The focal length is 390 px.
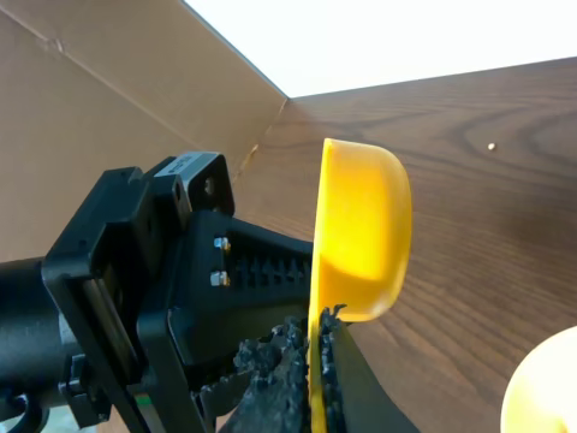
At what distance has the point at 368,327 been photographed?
412 mm

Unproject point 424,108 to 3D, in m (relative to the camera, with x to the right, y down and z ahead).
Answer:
(0.188, -0.148, 0.531)

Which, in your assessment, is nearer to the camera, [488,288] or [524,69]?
[488,288]

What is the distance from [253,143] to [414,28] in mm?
483

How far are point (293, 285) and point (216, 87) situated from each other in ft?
2.54

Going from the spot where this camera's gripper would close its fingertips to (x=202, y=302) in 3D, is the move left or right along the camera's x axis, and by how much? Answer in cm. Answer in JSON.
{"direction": "left", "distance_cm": 2.9}

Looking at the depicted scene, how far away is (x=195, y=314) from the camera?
0.12 meters

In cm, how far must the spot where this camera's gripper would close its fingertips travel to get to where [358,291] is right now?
3.4

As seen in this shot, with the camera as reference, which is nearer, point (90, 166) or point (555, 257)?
point (555, 257)

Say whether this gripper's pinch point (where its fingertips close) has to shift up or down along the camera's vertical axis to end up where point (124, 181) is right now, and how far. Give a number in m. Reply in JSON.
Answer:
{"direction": "up", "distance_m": 0.047}

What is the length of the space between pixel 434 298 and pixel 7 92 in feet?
2.48

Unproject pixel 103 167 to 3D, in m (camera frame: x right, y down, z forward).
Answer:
(-0.361, -0.095, 0.771)

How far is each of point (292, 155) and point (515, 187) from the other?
1.460 ft

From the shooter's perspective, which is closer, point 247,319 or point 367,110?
point 247,319

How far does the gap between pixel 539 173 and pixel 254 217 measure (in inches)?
19.21

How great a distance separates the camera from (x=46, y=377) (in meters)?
0.13

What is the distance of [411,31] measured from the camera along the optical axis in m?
0.50

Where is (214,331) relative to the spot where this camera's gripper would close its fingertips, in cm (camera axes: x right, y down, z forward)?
(-2.6, 0.2, 2.9)

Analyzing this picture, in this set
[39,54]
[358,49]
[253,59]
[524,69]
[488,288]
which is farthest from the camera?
[253,59]

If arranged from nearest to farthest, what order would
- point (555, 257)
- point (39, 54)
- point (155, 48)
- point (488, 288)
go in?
point (555, 257), point (488, 288), point (39, 54), point (155, 48)

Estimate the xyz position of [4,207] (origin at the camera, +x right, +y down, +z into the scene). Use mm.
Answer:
(-508, -16, 705)

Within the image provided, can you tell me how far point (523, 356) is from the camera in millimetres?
292

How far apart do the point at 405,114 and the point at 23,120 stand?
2.144 feet

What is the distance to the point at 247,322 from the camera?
0.13 m

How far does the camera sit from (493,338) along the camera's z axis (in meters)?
0.31

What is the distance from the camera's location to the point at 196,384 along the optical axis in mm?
134

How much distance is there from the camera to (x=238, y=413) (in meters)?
0.06
